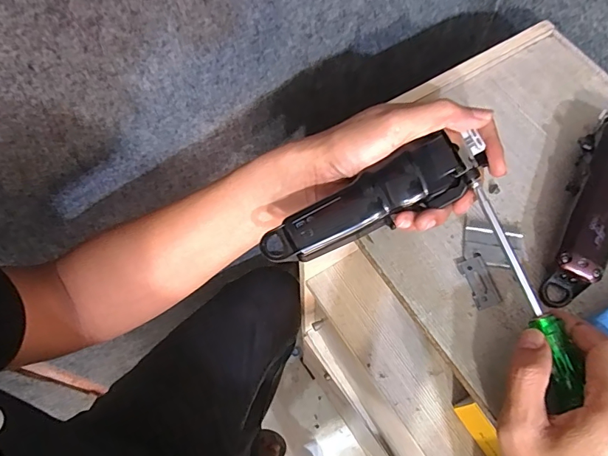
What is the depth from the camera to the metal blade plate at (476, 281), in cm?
35.3
